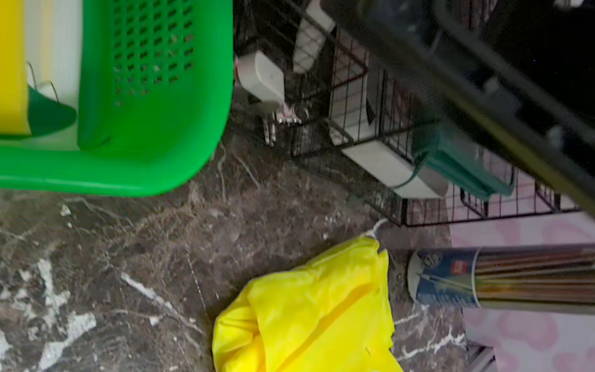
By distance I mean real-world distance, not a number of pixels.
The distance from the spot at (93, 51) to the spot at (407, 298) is nineteen inches.
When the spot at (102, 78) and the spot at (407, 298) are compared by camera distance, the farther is the spot at (407, 298).
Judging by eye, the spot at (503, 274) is twenty-one inches from the camera.
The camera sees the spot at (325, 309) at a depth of sixteen inches.
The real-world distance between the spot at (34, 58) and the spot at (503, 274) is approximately twenty inches.
